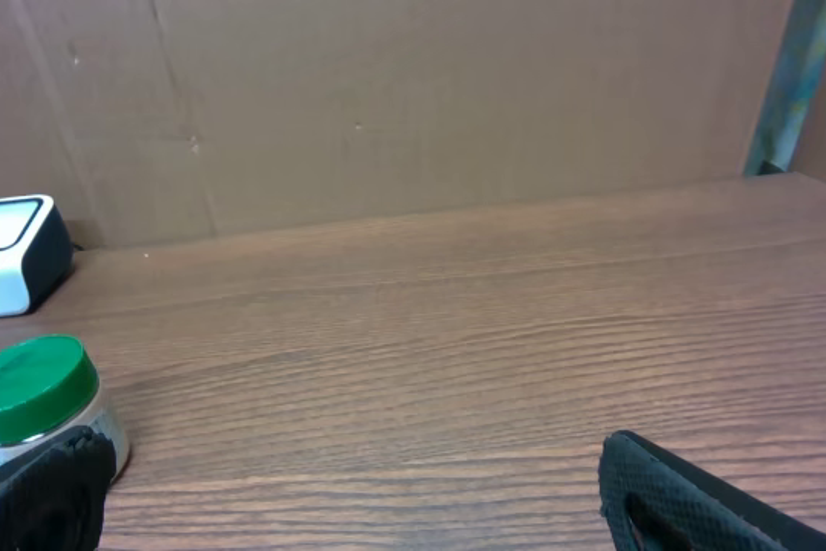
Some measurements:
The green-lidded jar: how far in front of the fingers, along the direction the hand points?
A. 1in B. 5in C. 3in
B
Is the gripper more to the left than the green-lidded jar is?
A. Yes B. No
B
